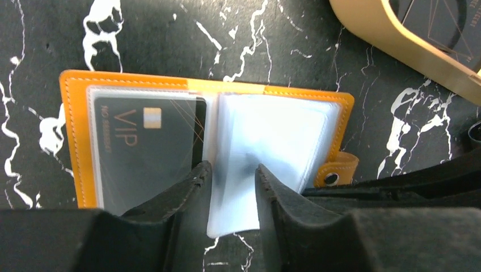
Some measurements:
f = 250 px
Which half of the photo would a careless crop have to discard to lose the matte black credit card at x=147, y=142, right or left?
Left
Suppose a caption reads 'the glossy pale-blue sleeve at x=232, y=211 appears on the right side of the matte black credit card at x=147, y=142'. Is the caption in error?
No
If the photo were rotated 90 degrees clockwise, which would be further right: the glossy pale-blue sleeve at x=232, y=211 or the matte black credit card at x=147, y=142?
The matte black credit card
